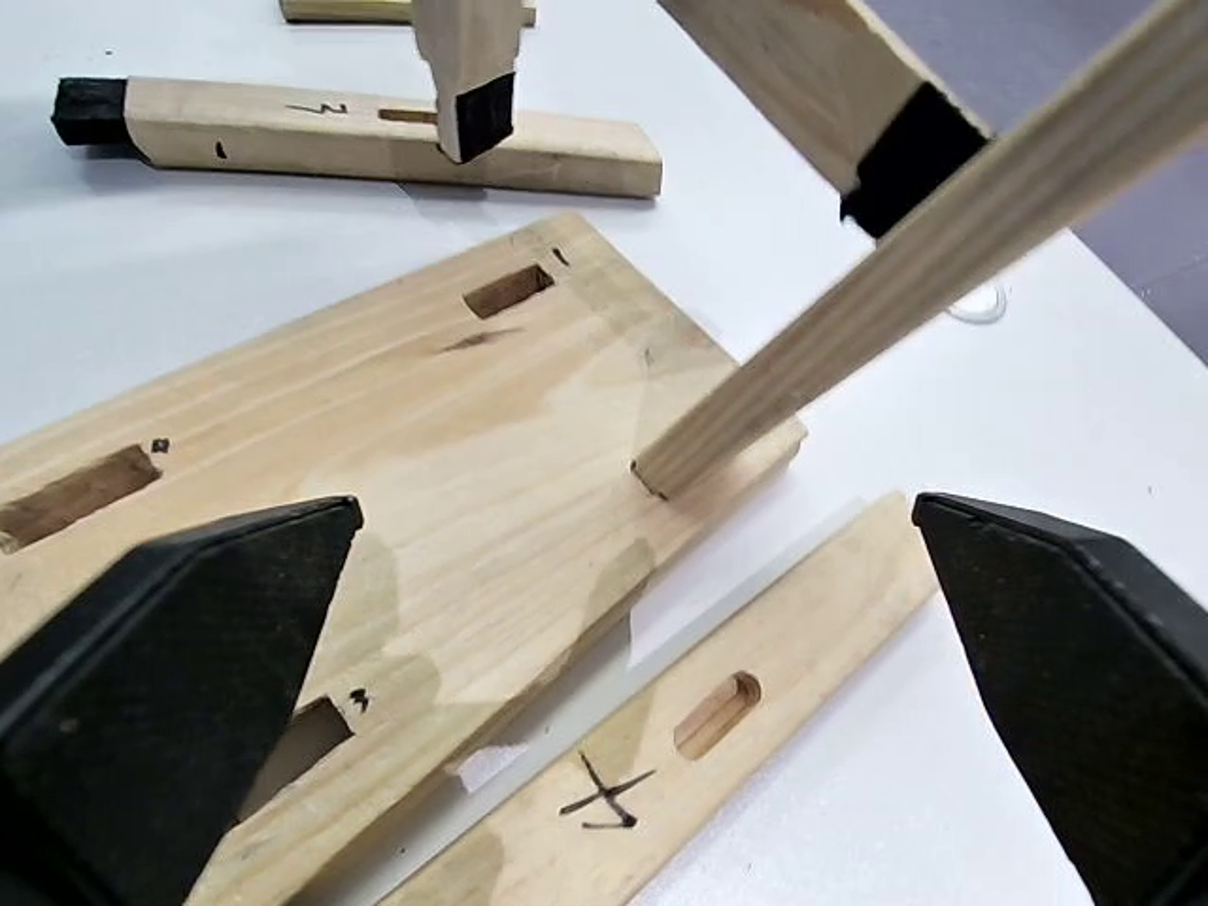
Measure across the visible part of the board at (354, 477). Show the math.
Physical size ≈ 14.6 cm
Edges: (251, 342), (524, 701)
Apparent size = sqrt((524 - 251)^2 + (701 - 342)^2) = 451 px
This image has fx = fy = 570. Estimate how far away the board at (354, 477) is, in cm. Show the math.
Depth = focal length * physical size / apparent size = 570 * 14.6 / 451 = 18.5 cm
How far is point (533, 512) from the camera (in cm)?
18.0
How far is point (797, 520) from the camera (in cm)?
22.7
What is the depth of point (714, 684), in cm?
17.2
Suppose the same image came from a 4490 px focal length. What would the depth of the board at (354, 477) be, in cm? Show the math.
Depth = focal length * physical size / apparent size = 4490 * 14.6 / 451 = 145.4 cm
